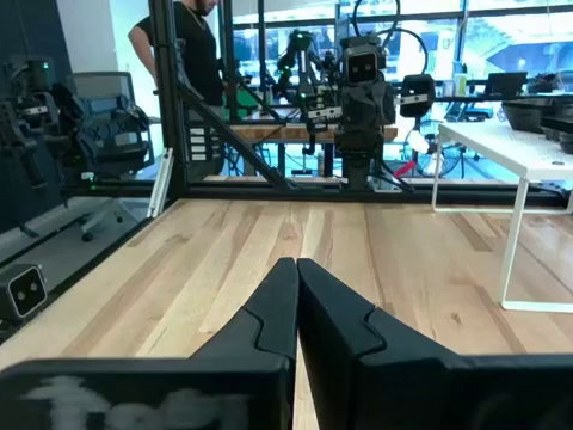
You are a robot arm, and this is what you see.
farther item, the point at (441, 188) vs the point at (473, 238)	the point at (441, 188)
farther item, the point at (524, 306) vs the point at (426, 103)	the point at (426, 103)
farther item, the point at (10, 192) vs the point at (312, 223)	the point at (10, 192)
